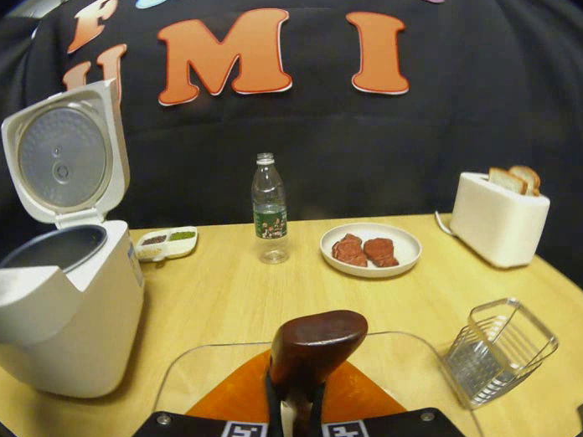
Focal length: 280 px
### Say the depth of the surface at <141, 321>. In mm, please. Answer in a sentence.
The range from the camera to the surface at <141, 321> is 348 millimeters.

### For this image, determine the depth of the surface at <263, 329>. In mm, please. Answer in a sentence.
In camera coordinates, the surface at <263, 329> has a depth of 335 millimeters.

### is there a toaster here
yep

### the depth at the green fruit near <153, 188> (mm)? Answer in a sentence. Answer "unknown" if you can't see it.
unknown

